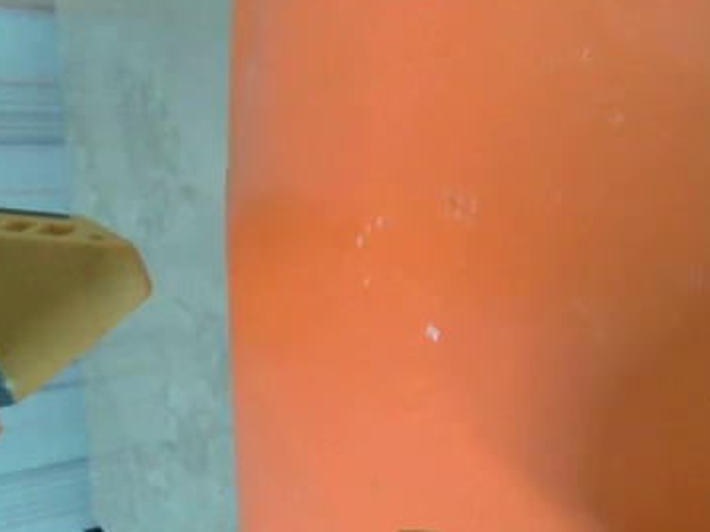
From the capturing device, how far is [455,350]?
0.367 ft

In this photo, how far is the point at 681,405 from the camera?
0.082 metres

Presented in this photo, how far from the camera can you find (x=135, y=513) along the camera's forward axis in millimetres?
567

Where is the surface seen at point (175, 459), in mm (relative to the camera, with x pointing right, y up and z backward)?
(-107, -116, -470)

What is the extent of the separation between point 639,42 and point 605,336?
3.2 centimetres

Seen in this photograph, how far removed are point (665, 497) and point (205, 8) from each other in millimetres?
333

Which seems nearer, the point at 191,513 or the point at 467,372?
the point at 467,372

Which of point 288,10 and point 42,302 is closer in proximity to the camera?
point 288,10

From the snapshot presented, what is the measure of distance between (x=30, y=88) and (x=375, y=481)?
1.959 feet

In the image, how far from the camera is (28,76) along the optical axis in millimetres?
639

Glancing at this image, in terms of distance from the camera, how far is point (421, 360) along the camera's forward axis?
0.391 feet

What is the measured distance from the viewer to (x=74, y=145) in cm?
61.2

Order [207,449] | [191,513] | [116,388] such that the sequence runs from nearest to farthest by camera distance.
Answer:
[207,449] → [191,513] → [116,388]

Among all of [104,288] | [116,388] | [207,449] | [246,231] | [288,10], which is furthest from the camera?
[116,388]

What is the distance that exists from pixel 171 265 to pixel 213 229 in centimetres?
6.9

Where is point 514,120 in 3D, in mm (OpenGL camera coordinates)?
(20, 18, -97)

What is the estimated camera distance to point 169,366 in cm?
46.3

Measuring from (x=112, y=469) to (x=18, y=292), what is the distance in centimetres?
42.0

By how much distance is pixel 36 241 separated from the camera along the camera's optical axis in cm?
22.7

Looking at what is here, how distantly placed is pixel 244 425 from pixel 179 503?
1.044 ft

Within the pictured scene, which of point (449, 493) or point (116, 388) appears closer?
point (449, 493)

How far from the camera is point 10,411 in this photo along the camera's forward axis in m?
0.677

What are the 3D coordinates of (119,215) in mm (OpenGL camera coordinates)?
(-154, 33, -524)
